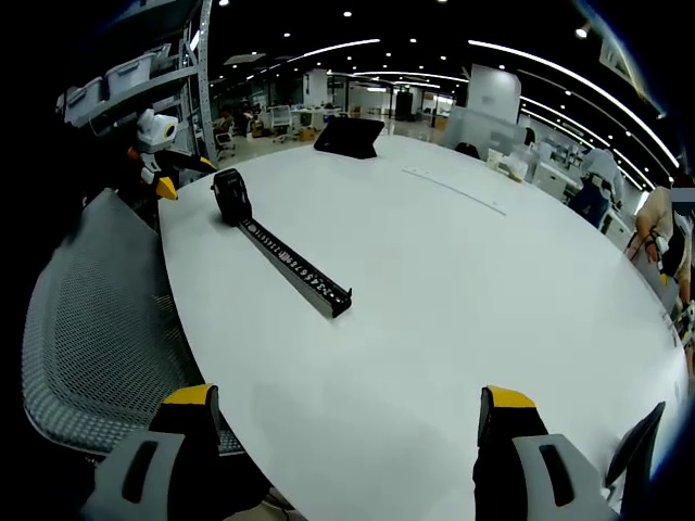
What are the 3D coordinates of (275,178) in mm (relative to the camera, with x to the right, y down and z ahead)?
(-165, -212, 455)

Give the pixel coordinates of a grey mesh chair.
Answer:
[97,348]

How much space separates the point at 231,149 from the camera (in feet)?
11.185

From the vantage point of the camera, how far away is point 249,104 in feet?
13.207

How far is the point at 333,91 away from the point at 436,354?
6.248m

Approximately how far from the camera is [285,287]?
0.780 ft

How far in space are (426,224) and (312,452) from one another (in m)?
0.323

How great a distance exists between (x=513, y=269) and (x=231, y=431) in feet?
1.233

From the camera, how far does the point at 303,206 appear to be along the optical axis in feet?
1.173

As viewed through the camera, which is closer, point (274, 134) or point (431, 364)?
point (431, 364)

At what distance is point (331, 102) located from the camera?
14.497 ft

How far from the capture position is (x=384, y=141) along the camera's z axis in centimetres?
74.6

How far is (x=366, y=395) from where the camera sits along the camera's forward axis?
0.529 feet

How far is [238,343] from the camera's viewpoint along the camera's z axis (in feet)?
0.613

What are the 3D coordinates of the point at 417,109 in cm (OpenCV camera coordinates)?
(168.1, -416.5, 449.1)

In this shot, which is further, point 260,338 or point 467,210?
point 467,210

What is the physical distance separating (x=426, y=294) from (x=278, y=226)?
223 millimetres
